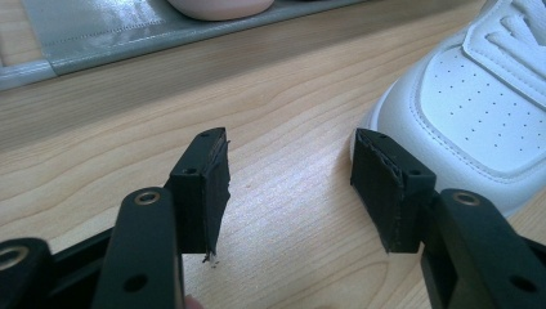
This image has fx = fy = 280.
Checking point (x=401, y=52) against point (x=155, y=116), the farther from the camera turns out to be point (x=401, y=52).
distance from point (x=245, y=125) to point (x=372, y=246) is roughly 10.4 cm
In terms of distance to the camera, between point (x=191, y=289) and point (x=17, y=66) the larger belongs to point (x=17, y=66).
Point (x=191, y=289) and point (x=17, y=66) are 16.6 cm apart.
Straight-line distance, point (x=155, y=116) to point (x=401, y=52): 21.9 cm.
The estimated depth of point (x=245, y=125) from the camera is 18.0 cm.
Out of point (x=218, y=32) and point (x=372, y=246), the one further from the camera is point (x=218, y=32).
